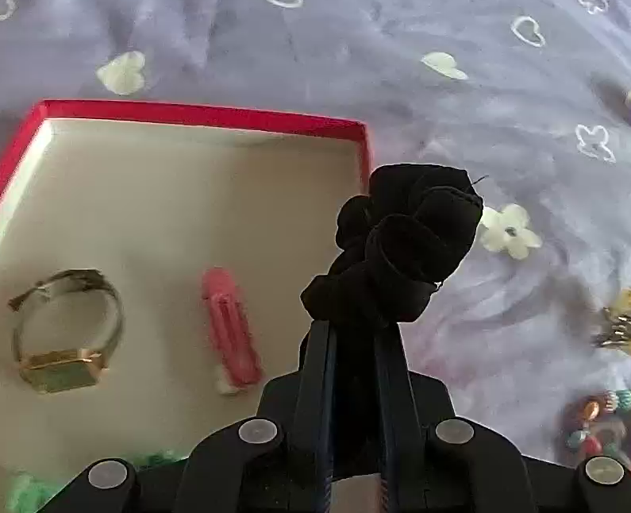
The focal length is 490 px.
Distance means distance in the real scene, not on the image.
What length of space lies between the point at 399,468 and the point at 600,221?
299 millimetres

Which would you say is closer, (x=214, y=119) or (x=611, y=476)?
(x=611, y=476)

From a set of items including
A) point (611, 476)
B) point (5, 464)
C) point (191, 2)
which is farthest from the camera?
point (191, 2)

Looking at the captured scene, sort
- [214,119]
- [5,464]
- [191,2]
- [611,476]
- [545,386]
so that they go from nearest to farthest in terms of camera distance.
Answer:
[611,476] → [5,464] → [545,386] → [214,119] → [191,2]

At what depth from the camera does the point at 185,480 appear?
0.229 ft

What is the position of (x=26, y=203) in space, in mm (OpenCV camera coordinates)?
(-171, -27, 252)

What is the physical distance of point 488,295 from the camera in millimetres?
259

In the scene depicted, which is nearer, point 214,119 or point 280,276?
point 280,276

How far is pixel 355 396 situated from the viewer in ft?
0.368

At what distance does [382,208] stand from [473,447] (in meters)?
0.072

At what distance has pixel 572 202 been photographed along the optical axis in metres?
0.307

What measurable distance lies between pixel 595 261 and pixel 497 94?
15.4 cm

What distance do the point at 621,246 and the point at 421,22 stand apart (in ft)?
0.814

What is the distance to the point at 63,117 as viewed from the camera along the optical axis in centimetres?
27.6

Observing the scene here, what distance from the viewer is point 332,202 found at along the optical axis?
0.910ft

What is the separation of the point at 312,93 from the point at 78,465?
0.876 feet

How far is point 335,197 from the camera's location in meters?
0.279

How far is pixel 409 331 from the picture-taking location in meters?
0.240

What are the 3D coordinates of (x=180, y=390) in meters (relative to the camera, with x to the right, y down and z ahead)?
(-0.061, 0.060, 0.209)

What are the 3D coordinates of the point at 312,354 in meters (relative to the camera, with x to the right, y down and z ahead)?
(-0.001, 0.022, 0.108)

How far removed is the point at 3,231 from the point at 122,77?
0.471 feet

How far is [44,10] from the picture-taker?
31.1cm

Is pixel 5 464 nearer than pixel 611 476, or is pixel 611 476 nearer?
pixel 611 476
